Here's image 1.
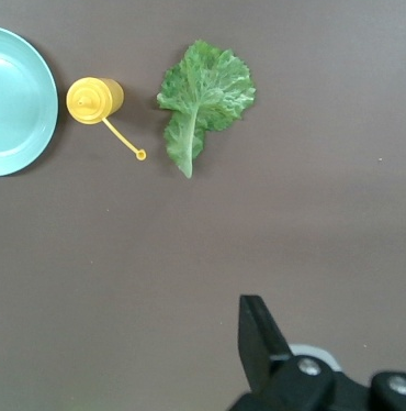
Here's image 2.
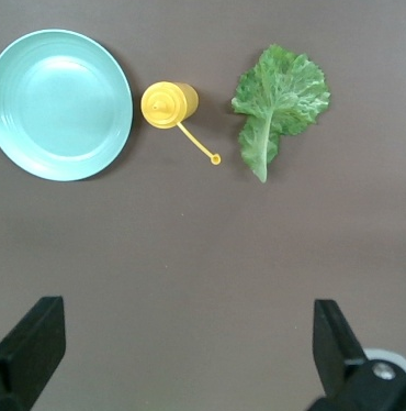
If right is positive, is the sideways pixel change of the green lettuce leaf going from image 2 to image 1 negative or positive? negative
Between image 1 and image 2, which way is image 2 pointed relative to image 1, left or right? left
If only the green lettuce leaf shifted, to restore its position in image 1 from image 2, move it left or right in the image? left
